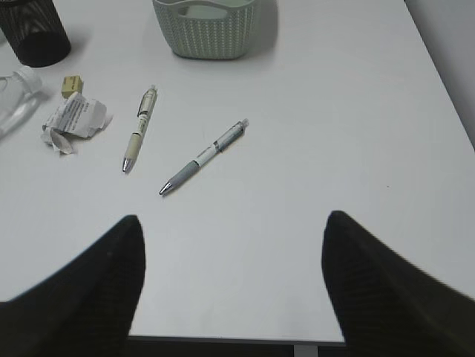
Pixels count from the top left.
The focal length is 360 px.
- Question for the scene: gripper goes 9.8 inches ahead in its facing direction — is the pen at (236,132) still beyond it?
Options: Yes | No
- Yes
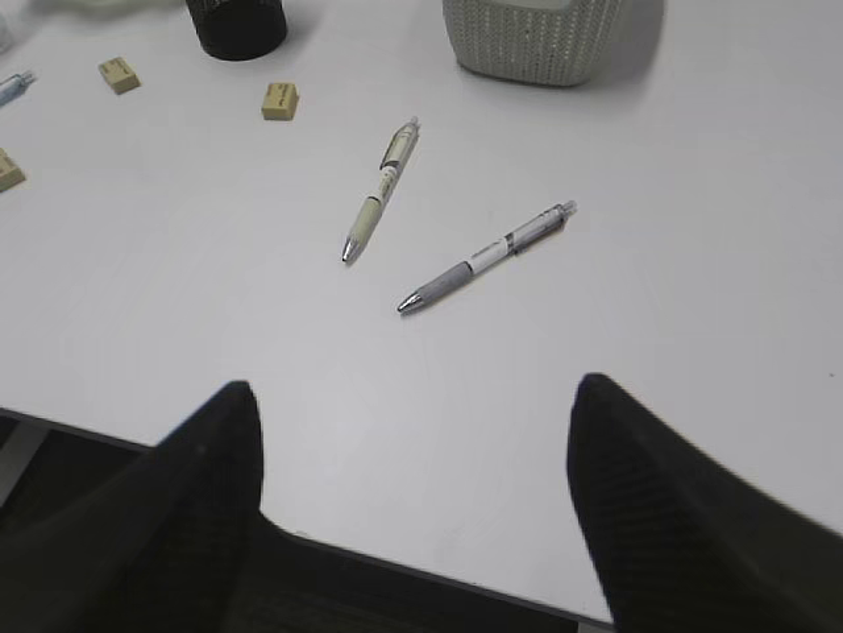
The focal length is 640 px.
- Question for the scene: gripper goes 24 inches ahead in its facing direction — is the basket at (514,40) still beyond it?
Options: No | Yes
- No
